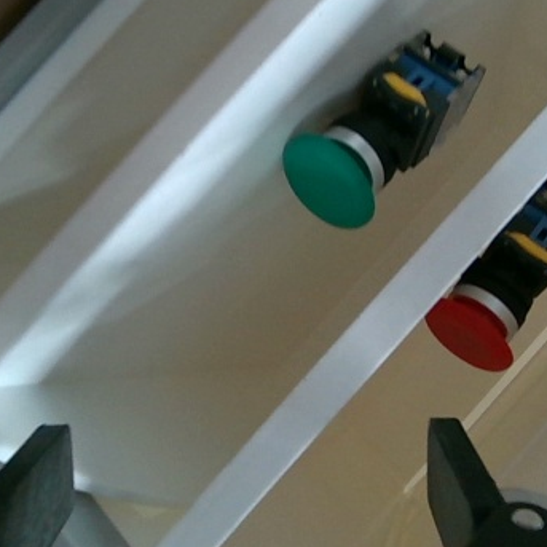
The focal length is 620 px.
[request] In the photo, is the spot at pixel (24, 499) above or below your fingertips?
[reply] below
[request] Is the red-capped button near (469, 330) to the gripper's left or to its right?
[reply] right
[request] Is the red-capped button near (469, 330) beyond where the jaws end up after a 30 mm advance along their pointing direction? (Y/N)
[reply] Y
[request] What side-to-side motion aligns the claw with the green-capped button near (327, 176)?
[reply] 22 mm right
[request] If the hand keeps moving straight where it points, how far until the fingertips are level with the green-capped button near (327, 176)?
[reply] 44 mm
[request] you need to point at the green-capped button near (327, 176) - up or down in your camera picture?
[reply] up
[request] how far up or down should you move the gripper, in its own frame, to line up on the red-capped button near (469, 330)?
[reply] 5 mm up
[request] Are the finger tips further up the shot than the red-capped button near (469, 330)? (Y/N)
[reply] N
